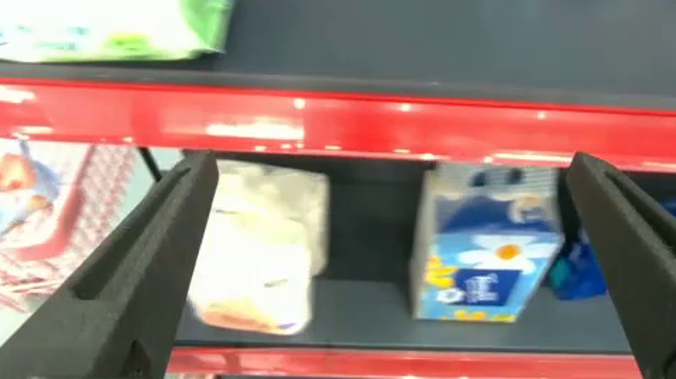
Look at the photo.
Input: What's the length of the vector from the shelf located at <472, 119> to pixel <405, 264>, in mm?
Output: ~438 mm
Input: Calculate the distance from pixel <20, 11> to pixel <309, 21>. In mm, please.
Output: ~174 mm
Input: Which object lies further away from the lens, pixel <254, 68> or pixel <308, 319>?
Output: pixel <308, 319>
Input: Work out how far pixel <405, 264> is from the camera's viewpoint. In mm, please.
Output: ~689 mm
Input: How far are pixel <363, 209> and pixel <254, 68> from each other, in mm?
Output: ~478 mm
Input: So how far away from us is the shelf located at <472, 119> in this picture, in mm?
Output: ~279 mm
